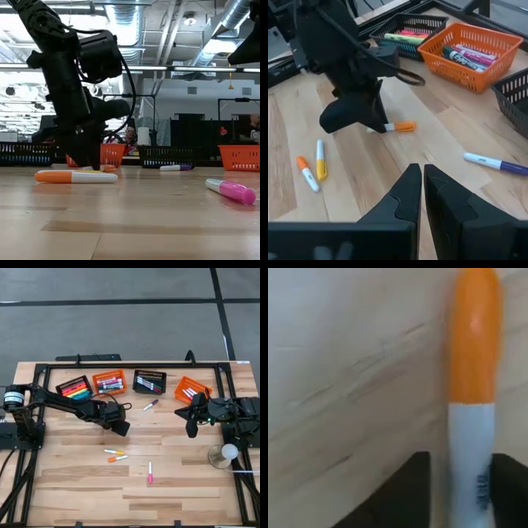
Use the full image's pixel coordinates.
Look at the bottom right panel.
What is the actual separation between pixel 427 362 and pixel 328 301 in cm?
2.4

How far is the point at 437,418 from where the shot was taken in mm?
84

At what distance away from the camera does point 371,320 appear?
7.9 centimetres

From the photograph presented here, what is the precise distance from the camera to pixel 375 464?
83mm

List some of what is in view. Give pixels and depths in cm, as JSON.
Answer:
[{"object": "marker", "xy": [469, 415], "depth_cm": 8.2}]

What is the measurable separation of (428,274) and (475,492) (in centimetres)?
4.8

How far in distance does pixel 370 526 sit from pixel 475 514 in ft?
0.10

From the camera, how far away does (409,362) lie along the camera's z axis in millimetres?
81

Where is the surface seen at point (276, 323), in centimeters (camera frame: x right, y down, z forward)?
(-2.4, -1.5, 7.9)

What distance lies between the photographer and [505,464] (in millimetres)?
88

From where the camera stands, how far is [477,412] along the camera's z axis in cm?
8.2

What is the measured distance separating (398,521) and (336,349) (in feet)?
0.12

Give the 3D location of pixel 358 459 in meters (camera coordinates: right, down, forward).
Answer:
(-0.008, 0.013, 0.082)

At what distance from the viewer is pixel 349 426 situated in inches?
3.19

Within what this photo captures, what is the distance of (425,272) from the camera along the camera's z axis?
0.08 meters
